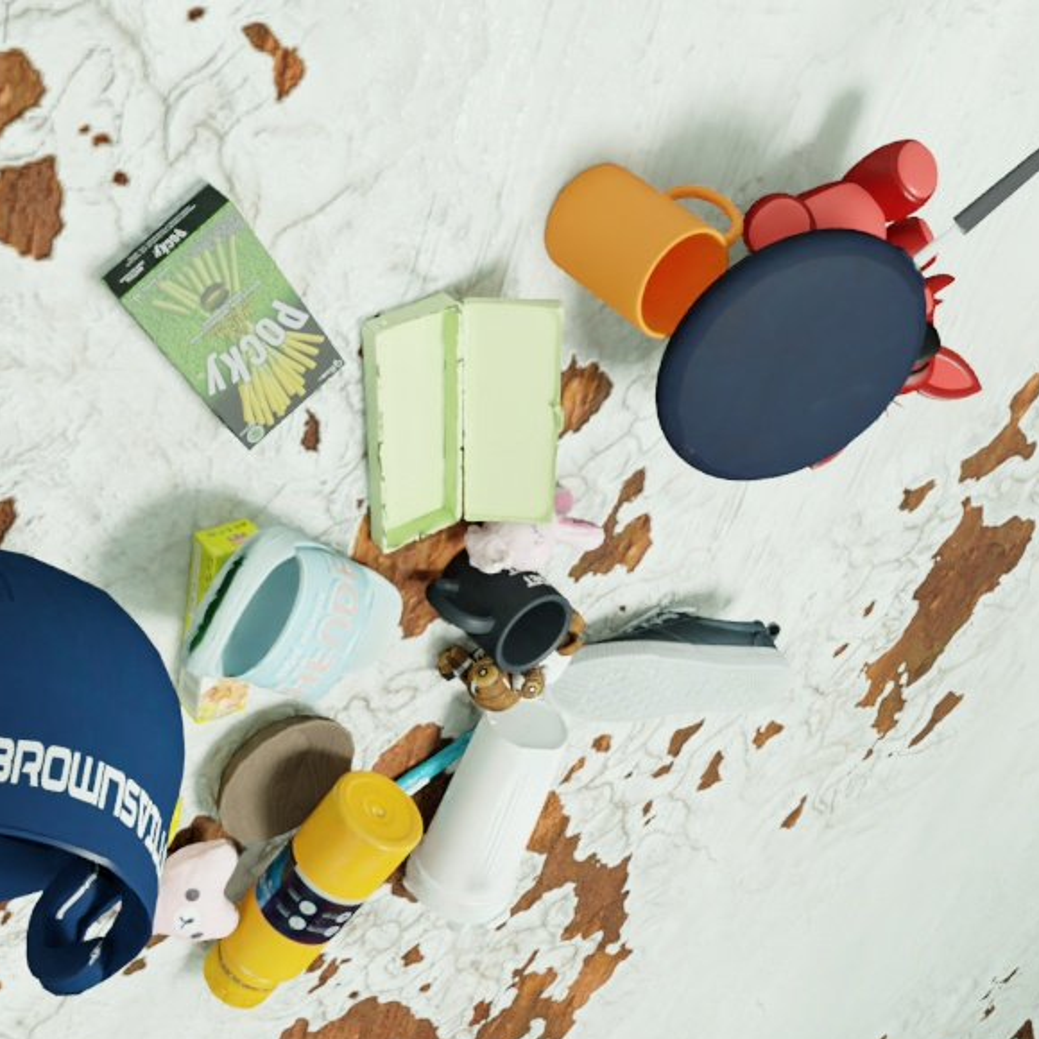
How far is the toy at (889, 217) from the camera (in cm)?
118.7
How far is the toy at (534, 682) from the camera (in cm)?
128.9
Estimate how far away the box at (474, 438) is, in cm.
110.3
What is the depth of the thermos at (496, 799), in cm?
138.0
